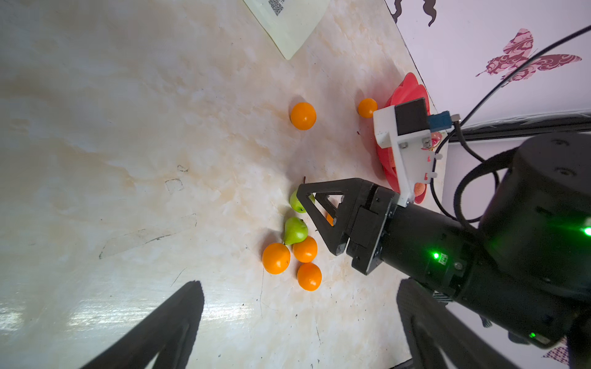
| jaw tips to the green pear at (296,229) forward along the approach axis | 13.5 cm |
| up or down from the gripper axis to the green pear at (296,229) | down |
